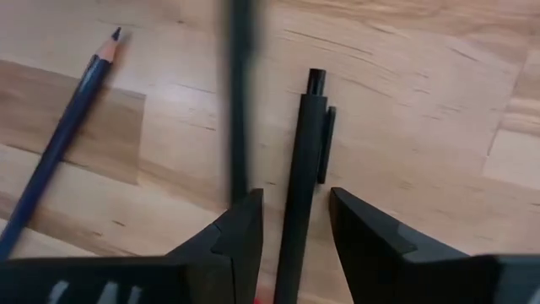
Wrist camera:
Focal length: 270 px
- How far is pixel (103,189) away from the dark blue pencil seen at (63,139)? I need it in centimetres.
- Roughly 3.1cm in a straight line.
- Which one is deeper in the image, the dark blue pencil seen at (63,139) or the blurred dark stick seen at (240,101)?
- That would be the dark blue pencil.
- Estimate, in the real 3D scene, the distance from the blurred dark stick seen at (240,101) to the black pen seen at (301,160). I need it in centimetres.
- approx 3.5cm
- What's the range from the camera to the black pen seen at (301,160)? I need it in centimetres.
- Looks like 10.6cm.
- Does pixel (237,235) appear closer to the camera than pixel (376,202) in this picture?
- Yes
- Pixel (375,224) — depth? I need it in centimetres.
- Depth: 7.4cm.
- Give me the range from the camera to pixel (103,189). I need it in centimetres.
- Maybe 13.5cm.
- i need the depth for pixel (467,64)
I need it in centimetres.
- Somewhere near 9.2cm.
